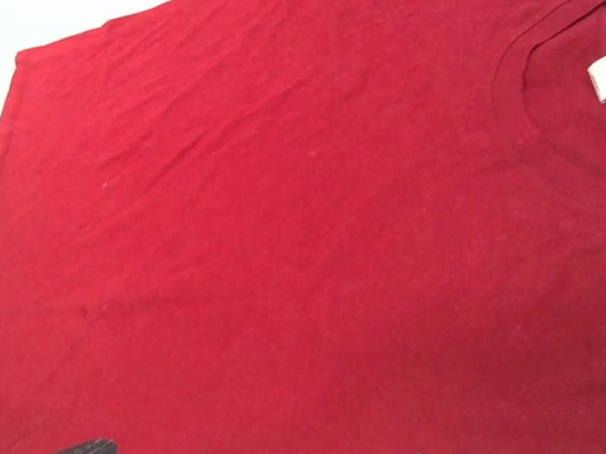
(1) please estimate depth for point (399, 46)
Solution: 15.6 in
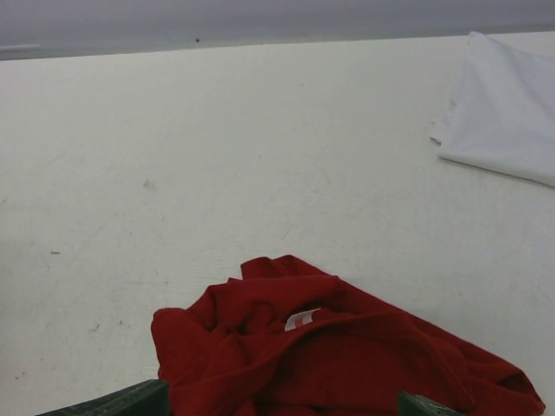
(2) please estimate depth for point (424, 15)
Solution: 22.5 in
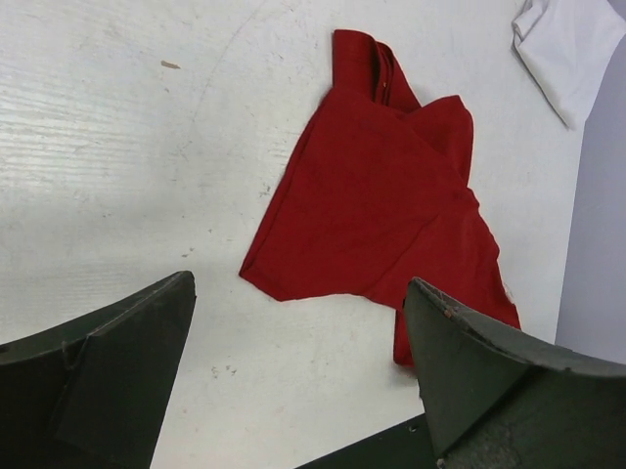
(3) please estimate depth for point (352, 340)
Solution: 15.6 in
